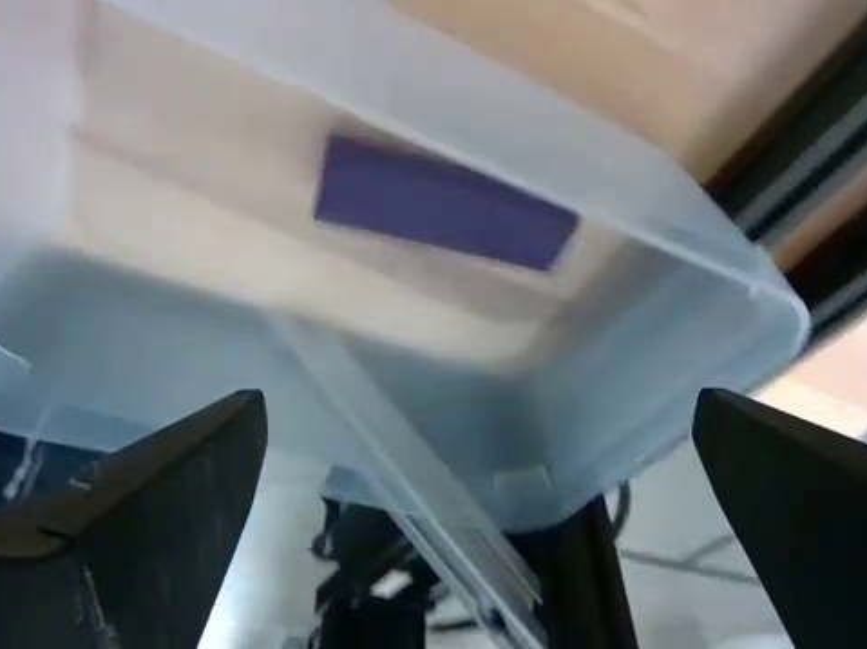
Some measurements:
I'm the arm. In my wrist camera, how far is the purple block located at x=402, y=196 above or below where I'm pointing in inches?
Up: 1.1 inches
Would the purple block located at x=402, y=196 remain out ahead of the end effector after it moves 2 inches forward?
Yes
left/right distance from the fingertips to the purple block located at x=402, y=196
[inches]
Left: 0.9 inches
